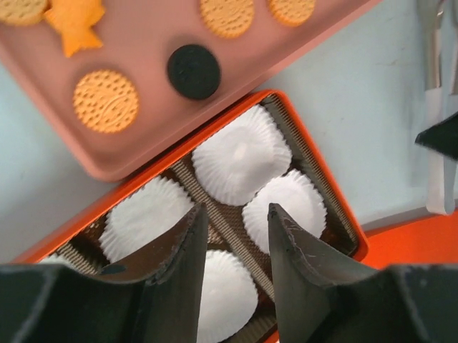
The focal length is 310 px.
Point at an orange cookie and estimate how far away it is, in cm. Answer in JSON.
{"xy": [105, 98], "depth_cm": 23.8}
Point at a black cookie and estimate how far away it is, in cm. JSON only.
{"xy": [193, 67], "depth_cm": 25.8}
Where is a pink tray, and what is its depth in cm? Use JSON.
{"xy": [144, 28], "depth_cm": 25.2}
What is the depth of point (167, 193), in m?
0.280
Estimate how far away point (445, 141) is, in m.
0.322
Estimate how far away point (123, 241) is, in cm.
27.2
